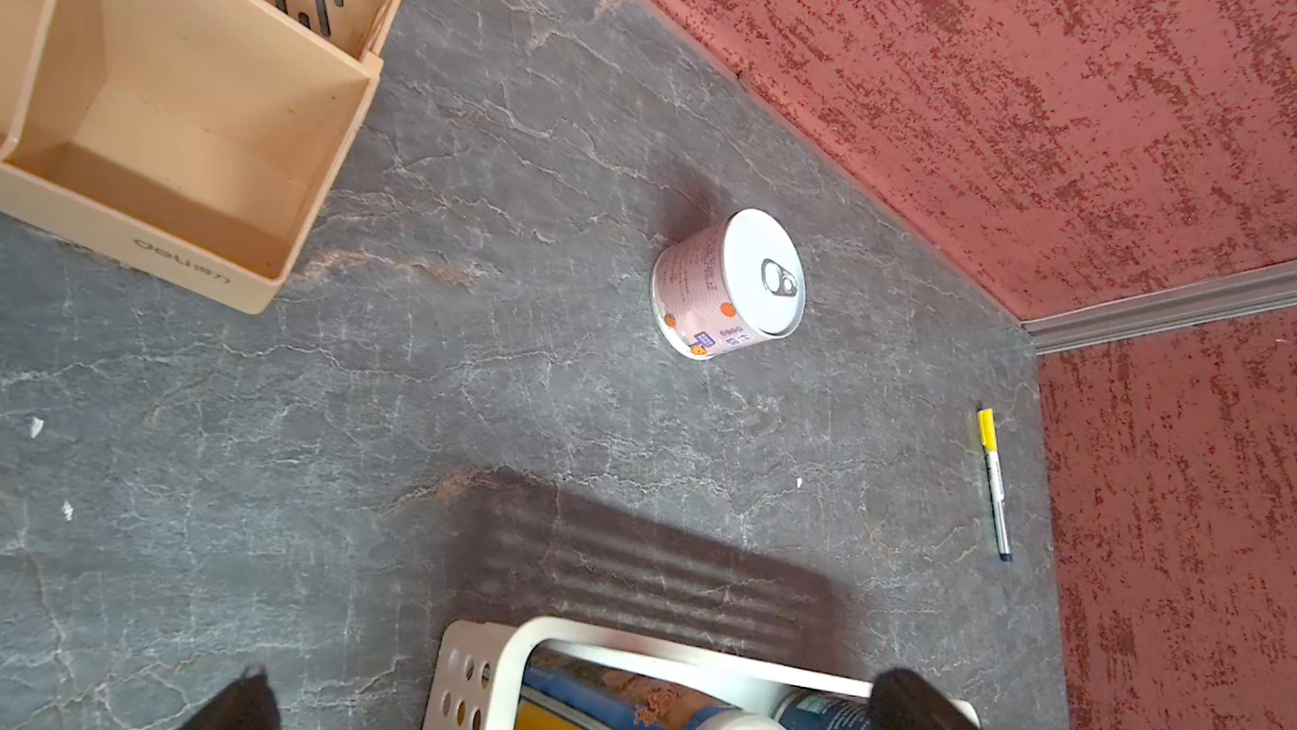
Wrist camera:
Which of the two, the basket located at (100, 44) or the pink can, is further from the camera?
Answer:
pink can
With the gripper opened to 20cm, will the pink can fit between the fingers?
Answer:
Yes.
